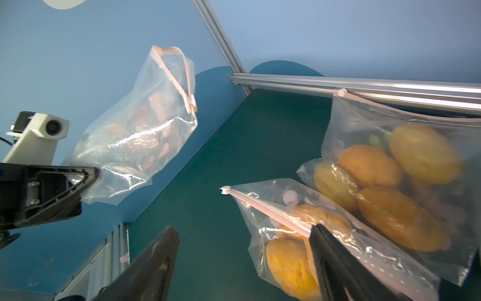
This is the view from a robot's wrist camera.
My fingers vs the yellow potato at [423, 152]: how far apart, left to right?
Right: 24.6cm.

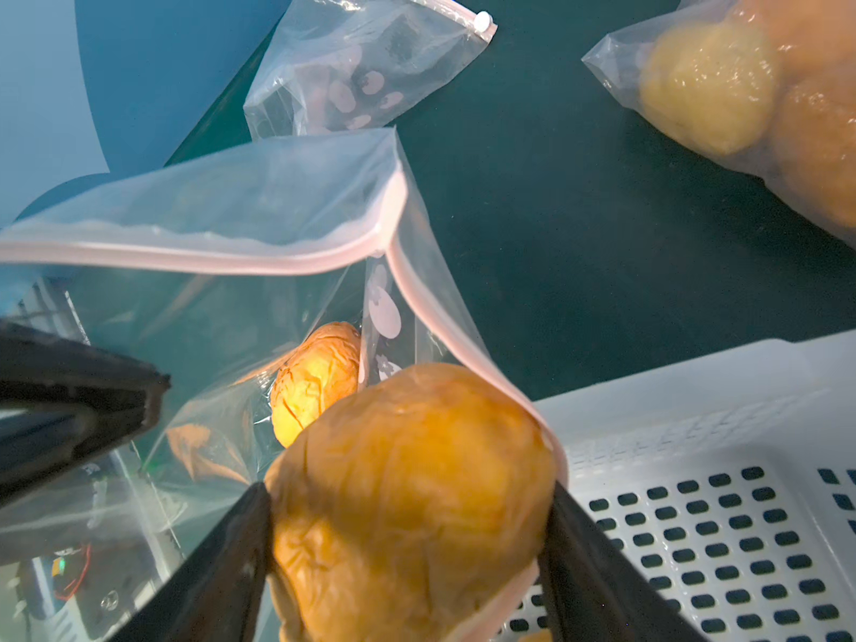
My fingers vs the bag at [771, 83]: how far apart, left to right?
Right: 20.2cm.

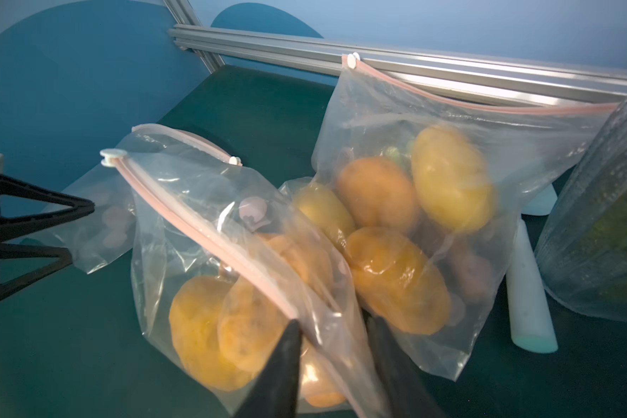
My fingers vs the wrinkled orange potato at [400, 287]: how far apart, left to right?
Right: 4.8cm.

